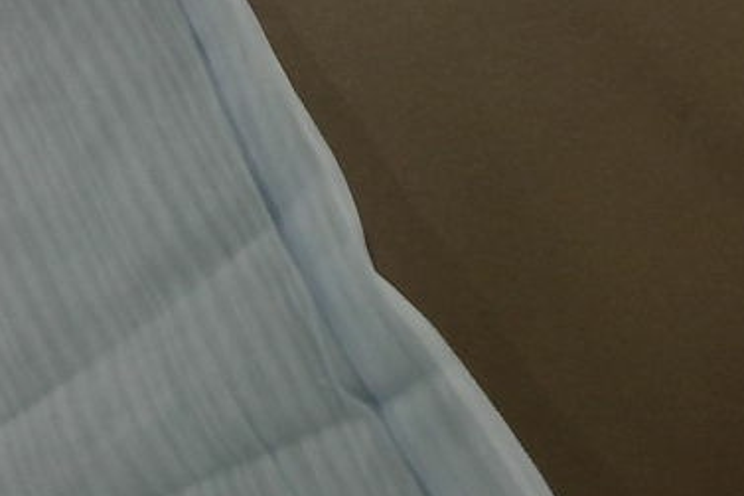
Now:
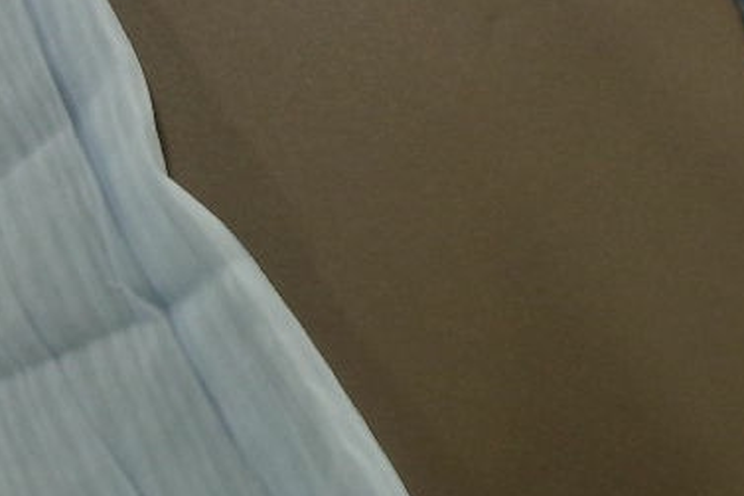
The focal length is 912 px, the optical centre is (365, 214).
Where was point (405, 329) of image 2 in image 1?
[615, 424]
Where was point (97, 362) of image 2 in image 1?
[312, 457]
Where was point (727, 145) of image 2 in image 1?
out of view
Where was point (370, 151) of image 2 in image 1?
[569, 249]
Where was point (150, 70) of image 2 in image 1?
[348, 171]
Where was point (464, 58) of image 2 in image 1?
[659, 156]
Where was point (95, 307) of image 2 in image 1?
[308, 402]
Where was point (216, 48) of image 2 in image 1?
[411, 149]
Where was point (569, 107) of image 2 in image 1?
out of view
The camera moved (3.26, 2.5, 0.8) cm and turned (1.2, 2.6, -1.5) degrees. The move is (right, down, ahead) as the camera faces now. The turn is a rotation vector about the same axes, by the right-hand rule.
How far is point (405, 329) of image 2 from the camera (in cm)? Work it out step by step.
Same point in image 1: (615, 424)
Lens distortion: small
Without the rotation = (615, 424) rotated by (-1.2, -2.6, 1.5) degrees = (566, 448)
Shift in x = 566 - 405 = 161 px
Pixels from centre = 566 - 365 = 201 px
Depth = (focal length * move right - pixels from centre * move ahead) / shift = (912 * 3.26 - 201 * 0.8) / 161 = (2973.12 - 160.8) / 161 = 2812.32 / 161 = 17.5 cm
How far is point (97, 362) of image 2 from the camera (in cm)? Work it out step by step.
Same point in image 1: (312, 457)
Lens distortion: small
Without the rotation = (312, 457) rotated by (-1.2, -2.6, 1.5) degrees = (263, 477)
Shift in x = 263 - 97 = 166 px
Pixels from centre = 263 - 365 = -102 px
Depth = (focal length * move right - pixels from centre * move ahead) / shift = (912 * 3.26 - (-102) * 0.8) / 166 = (2973.12 - (-81.6)) / 166 = 3054.72 / 166 = 18.4 cm
